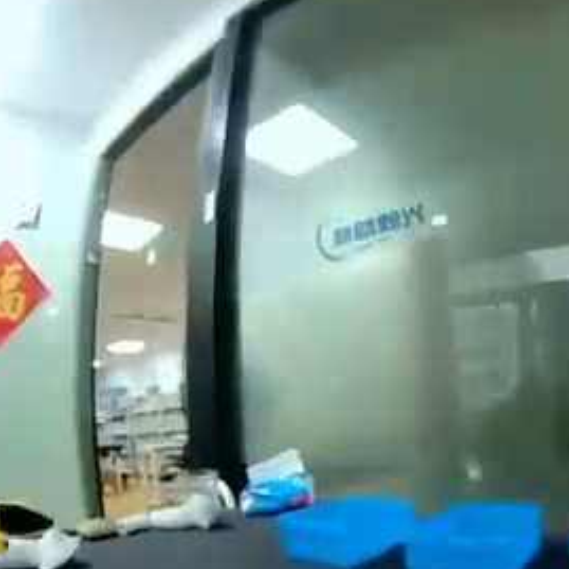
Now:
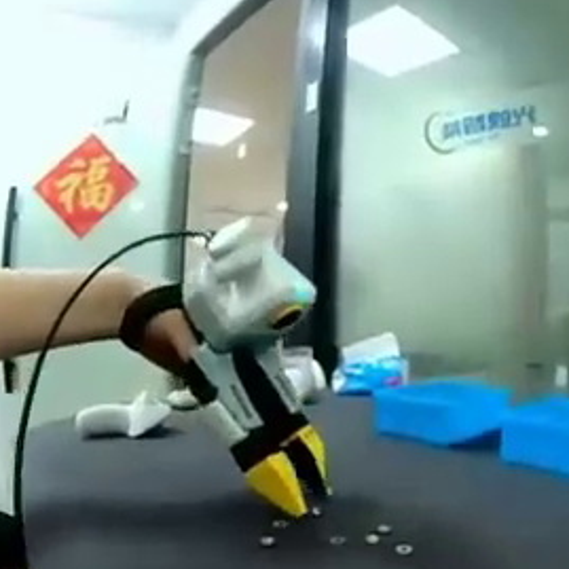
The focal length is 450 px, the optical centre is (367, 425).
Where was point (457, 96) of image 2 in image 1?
[350, 196]
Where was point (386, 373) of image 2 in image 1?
[292, 491]
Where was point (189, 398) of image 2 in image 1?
[100, 527]
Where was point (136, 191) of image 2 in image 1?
[47, 300]
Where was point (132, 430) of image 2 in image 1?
[43, 566]
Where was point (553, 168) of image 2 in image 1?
[453, 255]
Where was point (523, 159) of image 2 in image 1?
[419, 255]
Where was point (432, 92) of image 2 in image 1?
[325, 193]
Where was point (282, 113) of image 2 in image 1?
[184, 220]
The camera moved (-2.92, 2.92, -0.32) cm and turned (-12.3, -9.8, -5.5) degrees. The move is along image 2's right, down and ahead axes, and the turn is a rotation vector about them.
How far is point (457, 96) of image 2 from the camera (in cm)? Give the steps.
Match in image 1: (350, 196)
Lens distortion: too large to triangulate
Depth ~ 68.4 cm
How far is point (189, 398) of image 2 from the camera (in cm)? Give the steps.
Match in image 1: (100, 527)
Lens distortion: too large to triangulate
Depth ~ 71.0 cm
